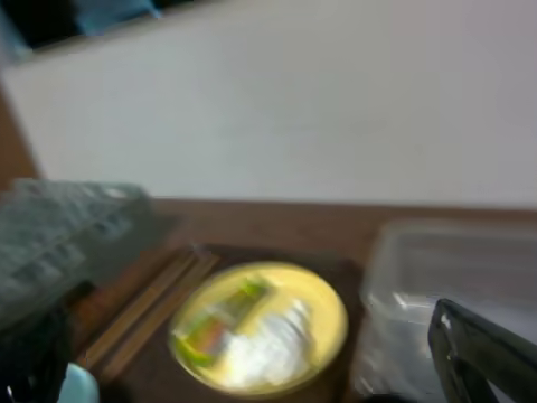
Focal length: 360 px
The gap between the jaw tips and the yellow plate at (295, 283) is about 365 millimetres.
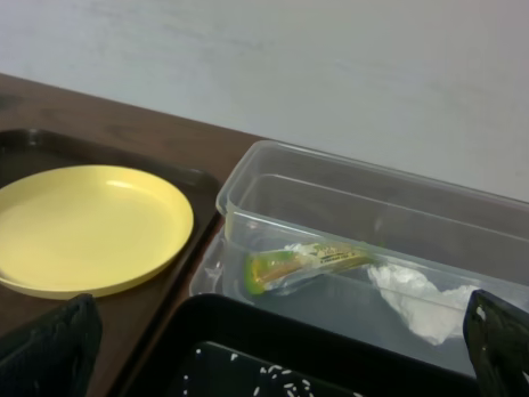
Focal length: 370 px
The gap between the jaw tips and the yellow plate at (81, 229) is about 310 millimetres.
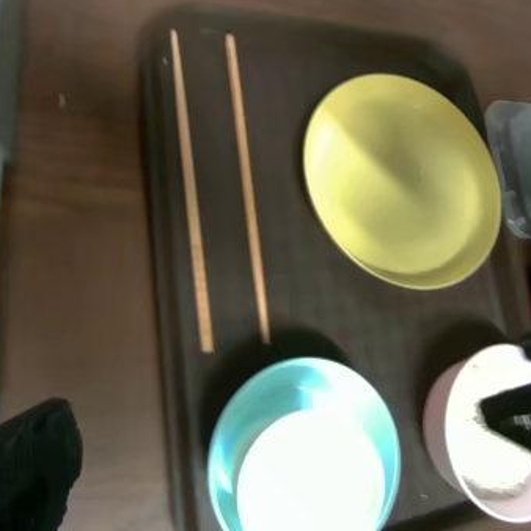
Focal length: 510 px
The gap between the jaw tips and the light blue bowl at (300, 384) is about 222 millimetres.
